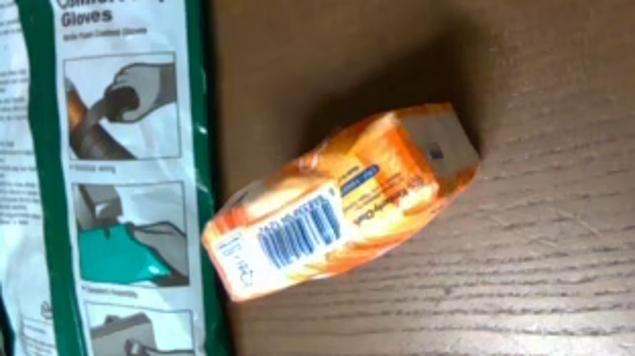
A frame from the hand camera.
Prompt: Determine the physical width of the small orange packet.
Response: 33 millimeters

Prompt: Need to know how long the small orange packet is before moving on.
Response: 82 millimeters

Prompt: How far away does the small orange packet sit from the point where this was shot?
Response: 177 millimeters

